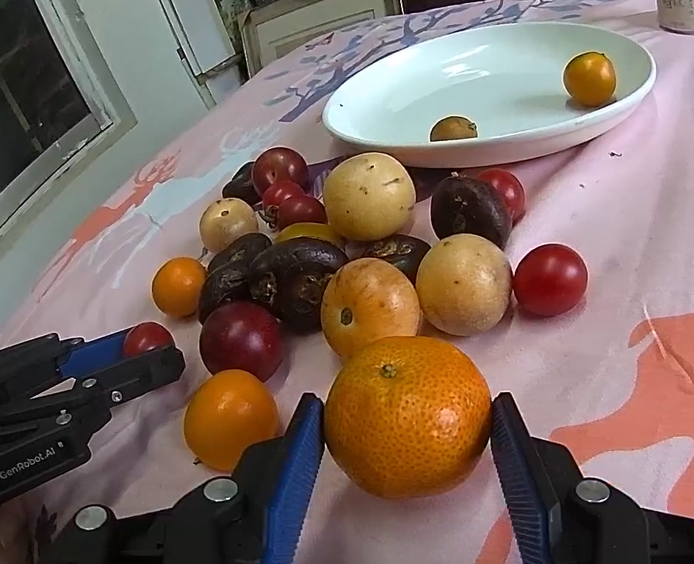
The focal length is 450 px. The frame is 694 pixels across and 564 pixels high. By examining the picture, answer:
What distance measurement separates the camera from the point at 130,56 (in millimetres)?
1244

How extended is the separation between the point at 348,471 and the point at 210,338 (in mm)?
105

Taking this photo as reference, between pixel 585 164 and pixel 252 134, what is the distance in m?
0.354

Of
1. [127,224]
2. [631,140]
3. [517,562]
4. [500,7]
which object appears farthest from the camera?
[500,7]

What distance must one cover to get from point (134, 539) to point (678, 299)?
190 millimetres

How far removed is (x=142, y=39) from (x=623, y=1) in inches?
55.47

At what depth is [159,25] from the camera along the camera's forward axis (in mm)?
1292

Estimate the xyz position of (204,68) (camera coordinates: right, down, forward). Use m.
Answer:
(-0.542, -0.772, 1.475)

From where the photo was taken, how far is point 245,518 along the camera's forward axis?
2.86 inches

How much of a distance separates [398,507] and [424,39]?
58.7cm

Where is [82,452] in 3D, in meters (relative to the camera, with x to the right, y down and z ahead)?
(-0.101, 0.062, 0.141)

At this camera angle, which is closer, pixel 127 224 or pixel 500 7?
pixel 127 224

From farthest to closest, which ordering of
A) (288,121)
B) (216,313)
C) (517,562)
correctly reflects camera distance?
1. (288,121)
2. (216,313)
3. (517,562)

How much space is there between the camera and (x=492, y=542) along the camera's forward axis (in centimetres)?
11.2

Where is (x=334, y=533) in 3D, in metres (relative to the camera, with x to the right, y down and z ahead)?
(-0.006, 0.083, 0.134)

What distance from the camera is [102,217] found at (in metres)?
0.469

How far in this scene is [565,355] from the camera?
15.0 cm

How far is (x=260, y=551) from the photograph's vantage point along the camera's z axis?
0.065 metres

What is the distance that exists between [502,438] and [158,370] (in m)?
0.158

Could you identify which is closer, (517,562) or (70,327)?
(517,562)

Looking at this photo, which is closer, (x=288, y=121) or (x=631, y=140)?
(x=631, y=140)

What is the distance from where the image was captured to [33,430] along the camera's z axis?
0.134 m

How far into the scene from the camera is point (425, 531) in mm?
123
